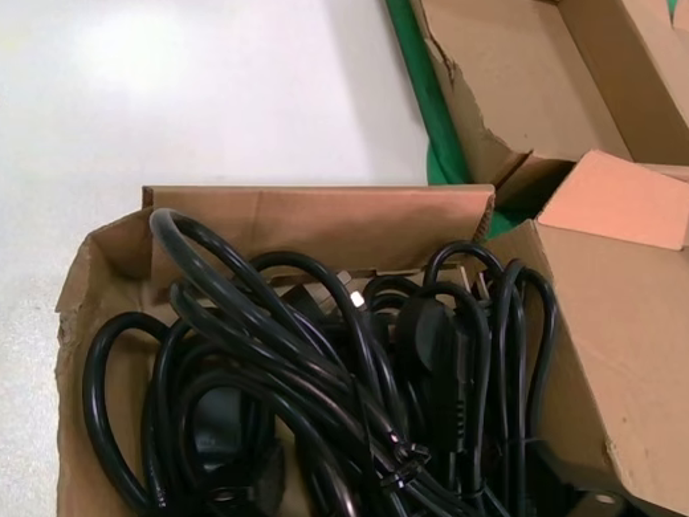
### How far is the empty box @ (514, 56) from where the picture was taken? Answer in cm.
42.3cm

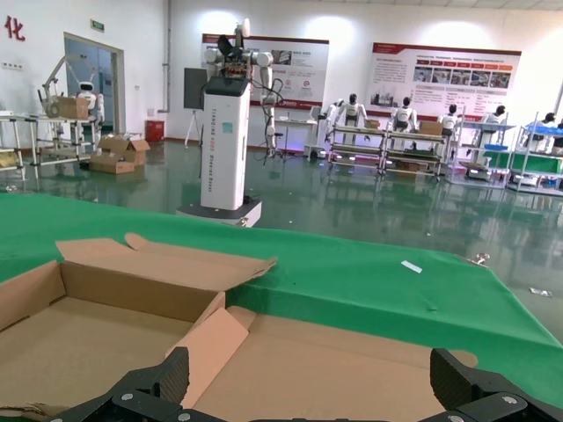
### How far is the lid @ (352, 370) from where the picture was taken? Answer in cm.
38.6cm

